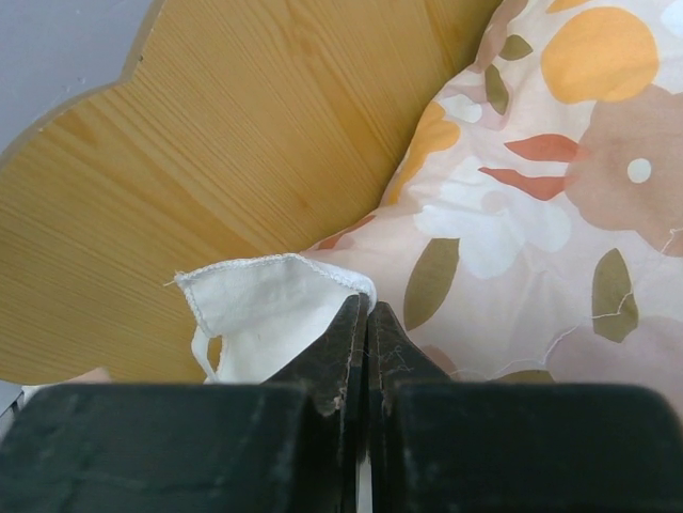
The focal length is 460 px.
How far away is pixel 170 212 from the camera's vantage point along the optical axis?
183 mm

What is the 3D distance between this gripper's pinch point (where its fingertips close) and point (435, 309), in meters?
0.03

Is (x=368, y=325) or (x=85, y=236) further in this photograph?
(x=85, y=236)

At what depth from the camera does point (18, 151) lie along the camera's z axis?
144 millimetres

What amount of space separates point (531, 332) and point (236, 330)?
0.11m

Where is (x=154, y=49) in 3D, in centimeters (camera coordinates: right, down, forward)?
(-6.5, -7.2, 16.5)

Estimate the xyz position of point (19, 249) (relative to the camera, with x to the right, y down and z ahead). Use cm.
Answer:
(-10.0, -0.2, 15.0)

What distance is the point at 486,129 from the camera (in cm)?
22.9

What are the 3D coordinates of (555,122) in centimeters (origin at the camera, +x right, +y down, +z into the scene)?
(9.6, -6.0, 20.1)

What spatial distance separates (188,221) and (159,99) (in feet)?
0.15

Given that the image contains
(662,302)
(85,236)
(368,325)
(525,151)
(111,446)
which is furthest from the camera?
(525,151)

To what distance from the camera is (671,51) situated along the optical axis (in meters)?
0.17

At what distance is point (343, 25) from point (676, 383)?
0.20m

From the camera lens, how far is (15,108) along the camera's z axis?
1.345ft

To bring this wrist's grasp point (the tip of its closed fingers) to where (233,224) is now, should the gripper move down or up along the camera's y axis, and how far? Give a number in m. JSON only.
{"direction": "up", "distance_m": 0.031}

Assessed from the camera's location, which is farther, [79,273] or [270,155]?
[270,155]

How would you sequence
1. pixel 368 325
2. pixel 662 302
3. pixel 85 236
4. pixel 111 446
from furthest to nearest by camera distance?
pixel 85 236, pixel 662 302, pixel 368 325, pixel 111 446

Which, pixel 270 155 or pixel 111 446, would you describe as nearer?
pixel 111 446

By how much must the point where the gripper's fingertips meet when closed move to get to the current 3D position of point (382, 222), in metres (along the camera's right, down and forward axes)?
(0.010, -0.032, 0.053)

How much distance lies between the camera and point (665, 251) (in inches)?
5.96

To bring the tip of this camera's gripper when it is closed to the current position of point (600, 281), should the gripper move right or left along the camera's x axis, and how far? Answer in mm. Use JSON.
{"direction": "right", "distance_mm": 77}

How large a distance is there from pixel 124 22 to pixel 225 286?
1.219ft

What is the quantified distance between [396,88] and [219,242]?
137 mm

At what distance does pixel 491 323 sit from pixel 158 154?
5.31 inches

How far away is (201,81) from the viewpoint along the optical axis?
179mm

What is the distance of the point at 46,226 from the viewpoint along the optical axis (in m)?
0.15

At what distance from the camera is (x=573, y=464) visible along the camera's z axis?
30 millimetres
